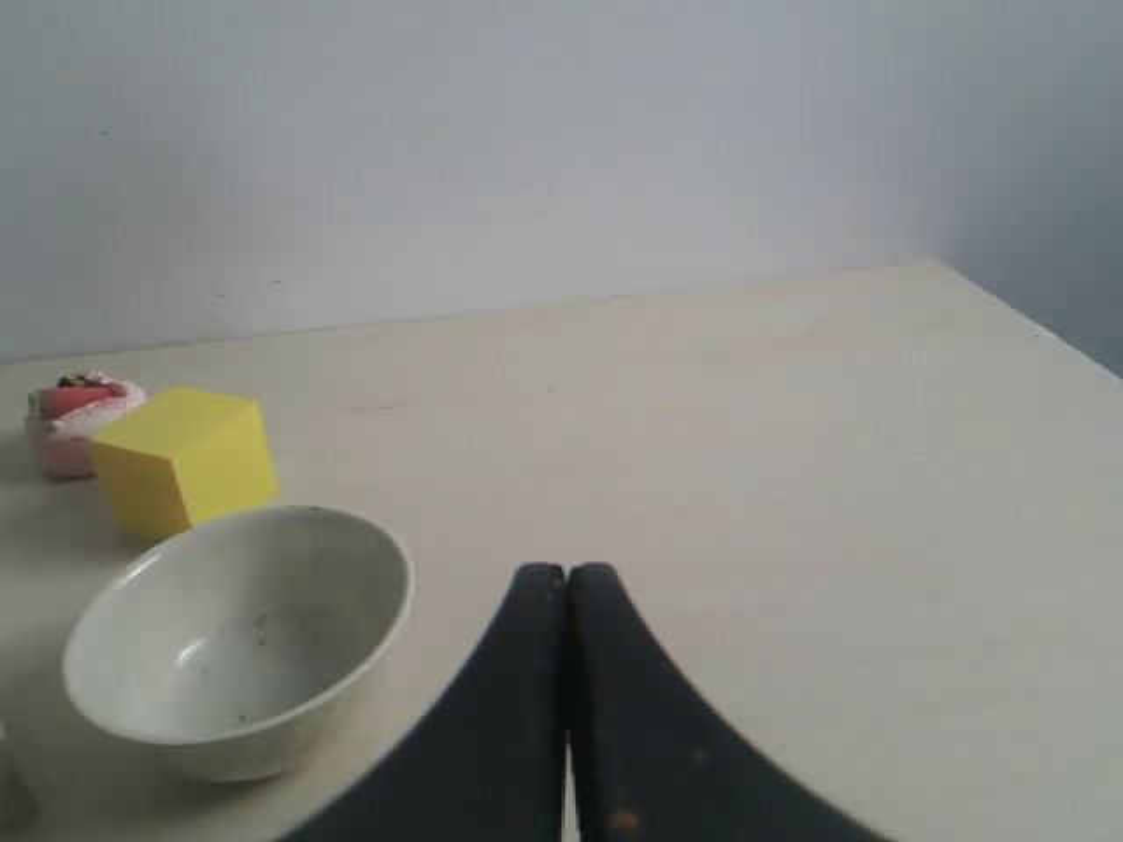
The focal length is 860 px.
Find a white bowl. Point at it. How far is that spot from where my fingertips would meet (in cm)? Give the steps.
Where the fingertips would meet: at (569, 629), depth: about 12.0 cm
White bowl: at (223, 653), depth: about 36.8 cm
Forward = object depth - fingertip depth = 36.8 - 12.0 = 24.8 cm
Right of the fingertips: about -14.3 cm
Down from the fingertips: about 7.9 cm
Total distance = sqrt(forward^2 + right^2 + down^2) = sqrt(24.8^2 + (-14.3)^2 + 7.9^2) = 29.7 cm
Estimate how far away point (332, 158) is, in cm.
62.2
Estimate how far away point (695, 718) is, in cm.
7.7
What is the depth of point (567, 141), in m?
0.639
